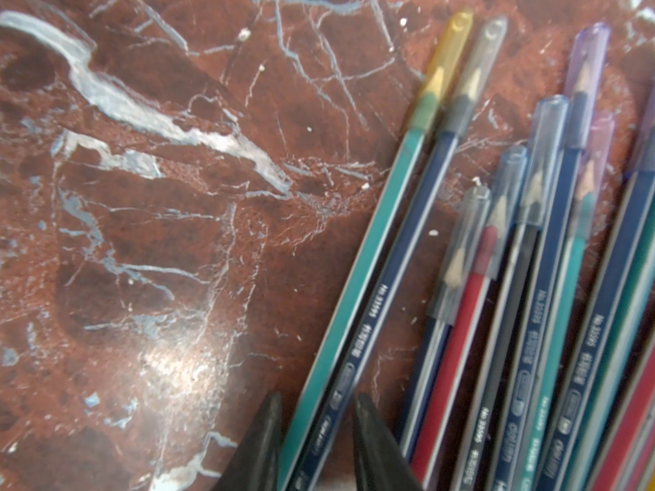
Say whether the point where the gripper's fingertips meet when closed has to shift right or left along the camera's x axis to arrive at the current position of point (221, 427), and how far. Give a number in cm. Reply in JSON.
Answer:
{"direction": "left", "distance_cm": 3.3}

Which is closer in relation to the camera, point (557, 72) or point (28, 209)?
point (28, 209)

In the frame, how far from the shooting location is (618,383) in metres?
0.106

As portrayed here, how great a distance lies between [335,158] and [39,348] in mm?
117

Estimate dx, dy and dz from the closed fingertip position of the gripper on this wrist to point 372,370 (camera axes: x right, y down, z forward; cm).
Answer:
(2.0, -0.9, 0.7)

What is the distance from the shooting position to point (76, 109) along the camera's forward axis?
0.092 meters

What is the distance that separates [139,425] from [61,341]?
0.037m

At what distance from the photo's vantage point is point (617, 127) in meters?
0.118

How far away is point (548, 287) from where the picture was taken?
103mm

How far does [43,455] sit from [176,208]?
0.088 m

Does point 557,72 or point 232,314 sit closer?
point 232,314

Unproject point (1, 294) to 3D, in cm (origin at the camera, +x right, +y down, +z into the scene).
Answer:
(-10.8, 1.5, 8.6)

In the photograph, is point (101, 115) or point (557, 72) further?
point (557, 72)

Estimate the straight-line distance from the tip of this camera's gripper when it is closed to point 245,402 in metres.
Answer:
0.025

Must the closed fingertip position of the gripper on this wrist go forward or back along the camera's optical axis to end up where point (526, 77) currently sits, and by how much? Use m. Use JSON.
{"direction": "forward", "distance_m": 0.019}

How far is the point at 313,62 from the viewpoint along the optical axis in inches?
4.04

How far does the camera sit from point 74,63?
0.302 ft

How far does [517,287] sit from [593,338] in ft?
0.115

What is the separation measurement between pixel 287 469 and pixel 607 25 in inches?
8.00

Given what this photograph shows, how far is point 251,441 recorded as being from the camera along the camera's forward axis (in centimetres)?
7.0

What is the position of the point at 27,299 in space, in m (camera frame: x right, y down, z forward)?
(-0.100, 0.017, 0.087)

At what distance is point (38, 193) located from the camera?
0.089 m

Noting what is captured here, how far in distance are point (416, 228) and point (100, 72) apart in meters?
0.122

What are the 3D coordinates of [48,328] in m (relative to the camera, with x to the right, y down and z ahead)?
(-0.094, 0.026, 0.088)

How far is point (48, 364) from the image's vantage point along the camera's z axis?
0.287 ft
